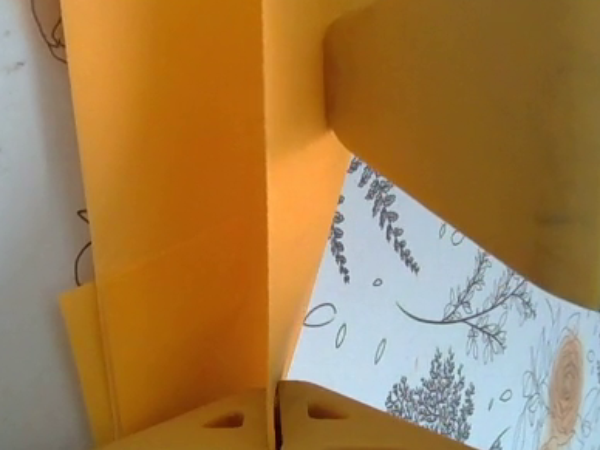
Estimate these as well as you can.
So is the paper @ (x=177, y=127) further from the camera than 0.05m, would you say? Write 1 for yes and 0 for no. Answer: 1
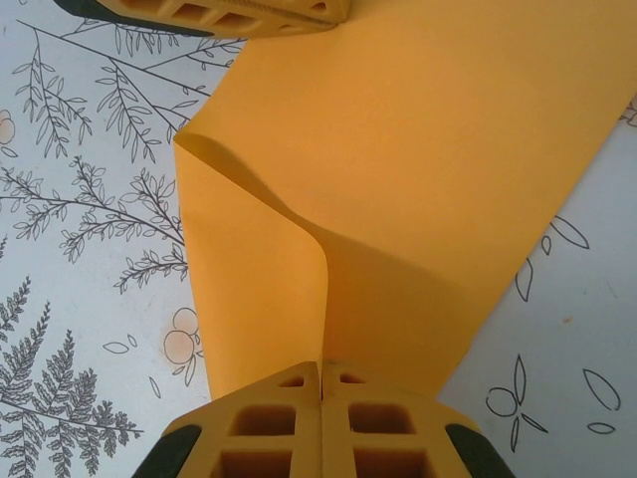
So is the paper @ (x=448, y=178) further from the camera than 0.2m, would you say? Write 1 for yes and 0 for no. Answer: 0
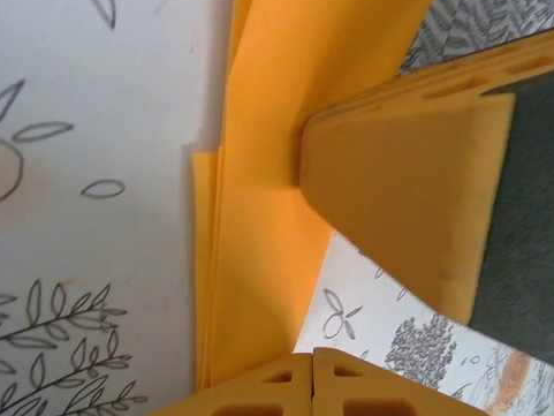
So is the flowered cloth @ (x=33, y=66) further from the camera than 0.025m, would you say? Write 1 for yes and 0 for no. Answer: 1
